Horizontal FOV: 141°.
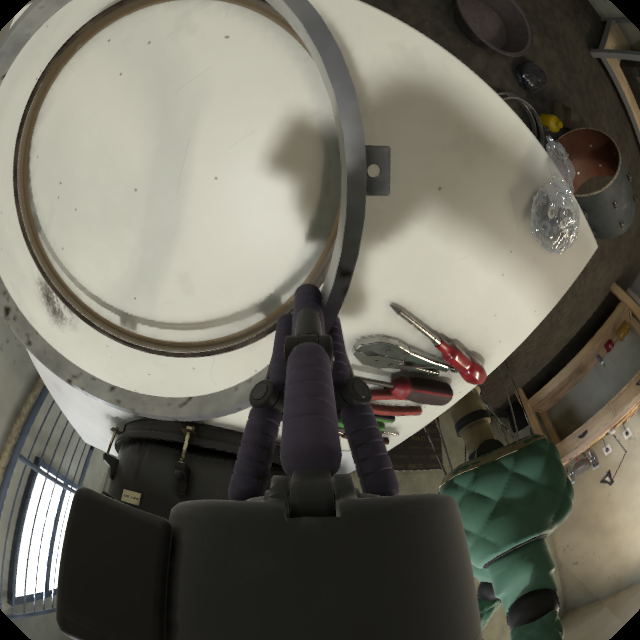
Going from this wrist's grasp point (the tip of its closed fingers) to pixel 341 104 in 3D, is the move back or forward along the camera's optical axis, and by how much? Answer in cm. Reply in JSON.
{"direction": "back", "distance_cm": 6.8}

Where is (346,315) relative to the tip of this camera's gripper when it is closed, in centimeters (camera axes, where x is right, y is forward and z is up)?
(3.2, 11.9, 0.7)

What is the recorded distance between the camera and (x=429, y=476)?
1368mm

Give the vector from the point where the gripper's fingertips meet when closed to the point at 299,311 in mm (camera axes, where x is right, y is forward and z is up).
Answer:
(-3, -22, 7)

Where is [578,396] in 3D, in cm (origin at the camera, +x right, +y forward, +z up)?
(259.5, 160.0, -76.8)

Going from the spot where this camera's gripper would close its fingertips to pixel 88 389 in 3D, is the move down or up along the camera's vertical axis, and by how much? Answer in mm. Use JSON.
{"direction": "down", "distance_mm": 62}

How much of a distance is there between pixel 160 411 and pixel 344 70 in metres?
0.248

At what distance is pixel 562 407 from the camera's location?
174.0 cm

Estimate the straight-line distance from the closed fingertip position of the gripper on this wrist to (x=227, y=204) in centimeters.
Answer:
12.0

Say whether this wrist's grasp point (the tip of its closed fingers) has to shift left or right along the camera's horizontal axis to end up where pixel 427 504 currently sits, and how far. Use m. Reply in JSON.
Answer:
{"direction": "right", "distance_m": 0.026}

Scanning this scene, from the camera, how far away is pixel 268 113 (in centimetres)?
13.5

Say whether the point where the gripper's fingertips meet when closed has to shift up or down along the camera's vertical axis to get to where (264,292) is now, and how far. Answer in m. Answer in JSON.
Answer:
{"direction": "up", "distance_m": 0.028}

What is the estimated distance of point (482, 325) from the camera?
0.270m

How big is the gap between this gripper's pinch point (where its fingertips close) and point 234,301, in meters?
0.128

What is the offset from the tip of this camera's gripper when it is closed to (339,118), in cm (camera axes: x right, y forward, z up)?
(1.2, -6.4, 7.1)

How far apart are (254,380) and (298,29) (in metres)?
0.191

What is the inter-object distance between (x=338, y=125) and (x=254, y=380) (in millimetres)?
154

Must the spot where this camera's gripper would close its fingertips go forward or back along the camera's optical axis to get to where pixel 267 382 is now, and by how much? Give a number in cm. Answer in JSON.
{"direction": "back", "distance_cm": 2.7}

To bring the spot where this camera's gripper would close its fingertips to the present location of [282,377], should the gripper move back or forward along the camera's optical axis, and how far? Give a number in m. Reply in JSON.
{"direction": "back", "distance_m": 0.026}

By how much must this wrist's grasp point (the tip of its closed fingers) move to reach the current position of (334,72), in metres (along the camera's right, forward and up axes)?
(0.011, -0.076, 0.083)
